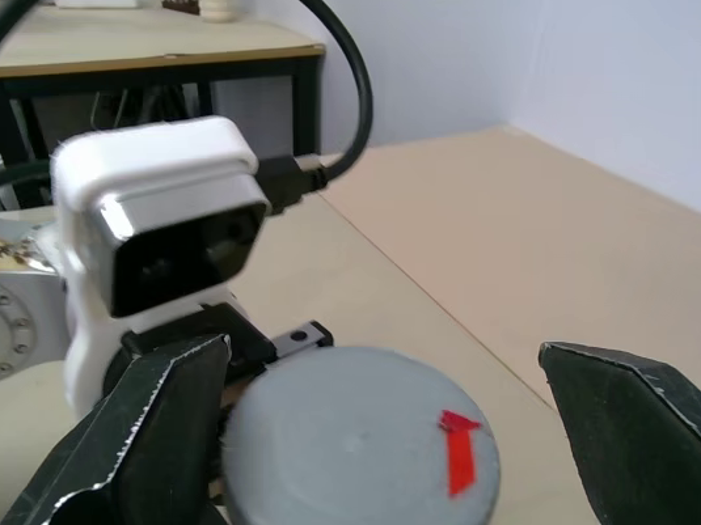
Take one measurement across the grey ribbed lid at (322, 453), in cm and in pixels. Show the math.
Actual size ≈ 4.7 cm
Opposite edges: (225, 432), (498, 492)
Apparent size = √((498 − 225)² + (492 − 432)²) = 280 px
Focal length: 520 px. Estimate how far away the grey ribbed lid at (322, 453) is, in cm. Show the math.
Depth = focal length × actual size ÷ apparent size = 520 × 4.7 ÷ 280 = 8.7 cm
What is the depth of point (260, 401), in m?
0.095
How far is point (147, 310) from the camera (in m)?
0.144
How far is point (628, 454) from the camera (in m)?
0.074
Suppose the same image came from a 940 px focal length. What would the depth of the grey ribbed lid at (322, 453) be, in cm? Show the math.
Depth = focal length × actual size ÷ apparent size = 940 × 4.7 ÷ 280 = 15.8 cm
